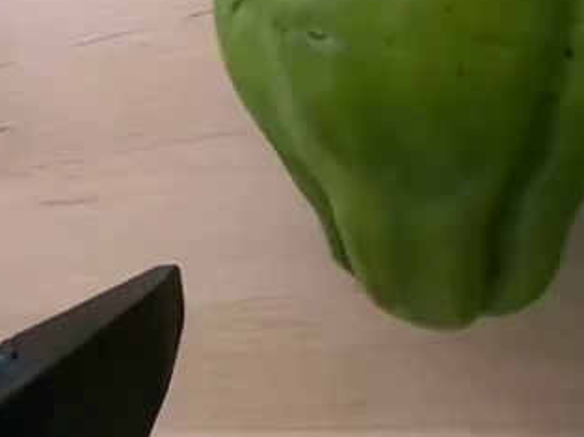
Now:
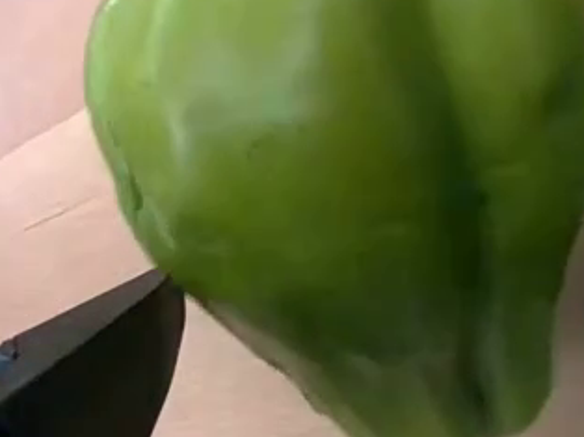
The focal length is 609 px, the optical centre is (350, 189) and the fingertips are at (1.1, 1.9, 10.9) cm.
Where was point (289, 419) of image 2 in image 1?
[296, 274]
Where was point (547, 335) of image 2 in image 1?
[569, 224]
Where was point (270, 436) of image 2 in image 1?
[272, 292]
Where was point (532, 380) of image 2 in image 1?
[545, 261]
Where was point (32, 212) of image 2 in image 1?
[83, 31]
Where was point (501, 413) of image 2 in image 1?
[507, 287]
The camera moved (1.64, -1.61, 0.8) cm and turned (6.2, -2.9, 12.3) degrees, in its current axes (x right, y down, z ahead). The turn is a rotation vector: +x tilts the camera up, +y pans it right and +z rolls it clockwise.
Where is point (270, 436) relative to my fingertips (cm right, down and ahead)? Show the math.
In image 1: (272, 292)
Lens distortion: small
Without the rotation = (272, 292) rotated by (-6.2, 2.9, -12.3) degrees = (333, 372)
Disparity in y = 372 - 436 = -64 px
Pixels from centre = 372 - 189 = 183 px
Depth = (focal length · move down - pixels from centre · move ahead) / disparity = (609 · (-1.61) - 183 · 0.8) / (-64) = (-980.49 - 146.4) / (-64) = -1126.89 / (-64) = 17.6 cm
Right of the camera = (x - centre x) · depth / focal length = (270 - 350) · 17.6 / 609 = -2.3 cm
Down from the camera = (y - centre y) · depth / focal length = (436 - 189) · 17.6 / 609 = 7.1 cm
Offset = (right, down, depth) - fingertips = (-2.3, 7.1, 17.6) - (1.1, 1.9, 10.9) = (-3.4, 5.2, 6.7) cm
Between the fingers? no
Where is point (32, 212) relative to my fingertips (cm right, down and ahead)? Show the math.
In image 1: (83, 31)
Lens distortion: small
Without the rotation = (83, 31) rotated by (-6.2, 2.9, -12.3) degrees = (103, 156)
Disparity in x = 103 - 32 = 71 px
Pixels from centre = 103 - 350 = -247 px
Depth = (focal length · move right - pixels from centre · move ahead) / disparity = (609 · 1.64 - (-247) · 0.8) / 71 = (998.76 - (-197.6)) / 71 = 1196.36 / 71 = 16.9 cm
Right of the camera = (x - centre x) · depth / focal length = (32 - 350) · 16.9 / 609 = -8.8 cm
Down from the camera = (y - centre y) · depth / focal length = (212 - 189) · 16.9 / 609 = 0.6 cm
Offset = (right, down, depth) - fingertips = (-8.8, 0.6, 16.9) - (1.1, 1.9, 10.9) = (-9.9, -1.3, 6.0) cm
Between the fingers? no
